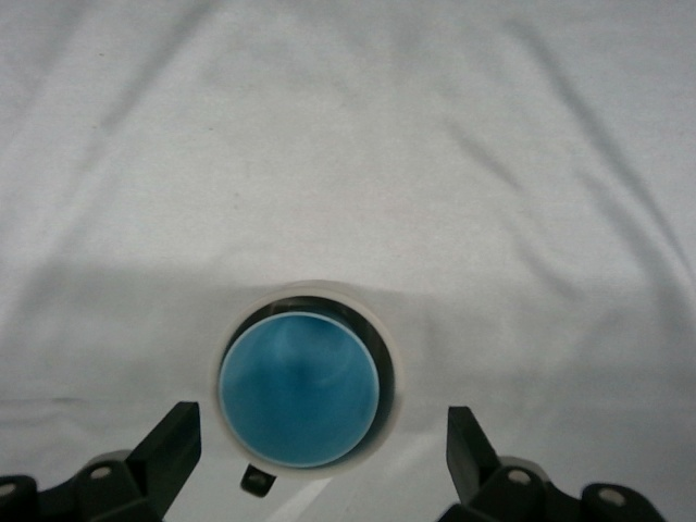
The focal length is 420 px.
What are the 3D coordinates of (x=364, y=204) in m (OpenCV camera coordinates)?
(0.009, -0.040, 0.280)

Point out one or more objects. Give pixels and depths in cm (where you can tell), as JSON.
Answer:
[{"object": "white mug", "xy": [386, 349], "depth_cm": 19.9}, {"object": "blue cup", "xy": [299, 390]}]

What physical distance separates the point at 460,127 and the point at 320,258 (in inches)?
4.98

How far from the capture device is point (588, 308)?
0.927 feet

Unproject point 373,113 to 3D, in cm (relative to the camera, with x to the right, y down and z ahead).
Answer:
(1.5, -10.0, 27.7)

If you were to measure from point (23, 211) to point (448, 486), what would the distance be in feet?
1.13

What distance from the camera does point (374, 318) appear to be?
0.21 m

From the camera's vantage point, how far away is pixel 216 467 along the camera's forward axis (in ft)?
0.95

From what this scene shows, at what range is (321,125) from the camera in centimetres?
27.7

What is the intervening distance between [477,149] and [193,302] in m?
0.22

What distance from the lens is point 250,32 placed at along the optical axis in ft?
0.90

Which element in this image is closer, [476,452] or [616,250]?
[476,452]

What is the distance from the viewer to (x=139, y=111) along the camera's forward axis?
0.28 meters

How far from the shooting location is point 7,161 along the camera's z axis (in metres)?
0.28

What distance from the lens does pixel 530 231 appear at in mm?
280

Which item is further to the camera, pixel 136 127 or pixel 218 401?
pixel 136 127

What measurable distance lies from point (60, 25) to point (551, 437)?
42.9cm
